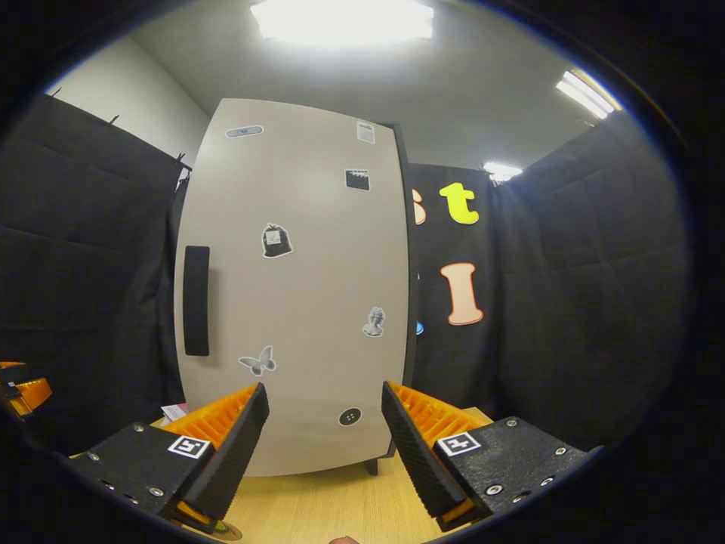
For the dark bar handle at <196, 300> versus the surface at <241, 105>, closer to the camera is the dark bar handle at <196, 300>.
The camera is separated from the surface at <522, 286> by 84.7 cm.
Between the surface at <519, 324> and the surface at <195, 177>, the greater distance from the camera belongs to the surface at <519, 324>.
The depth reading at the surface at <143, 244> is 70.9 cm.
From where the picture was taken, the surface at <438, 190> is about 111.4 cm away.
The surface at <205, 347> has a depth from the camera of 22.4 cm.
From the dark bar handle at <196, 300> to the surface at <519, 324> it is 104.1 cm.
